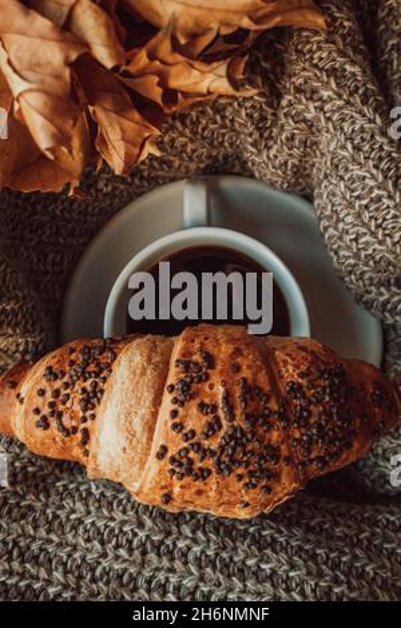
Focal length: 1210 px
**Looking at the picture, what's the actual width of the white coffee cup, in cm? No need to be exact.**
8

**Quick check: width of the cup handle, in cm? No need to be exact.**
1

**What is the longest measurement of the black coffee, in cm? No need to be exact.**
7

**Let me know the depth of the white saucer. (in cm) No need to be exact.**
56

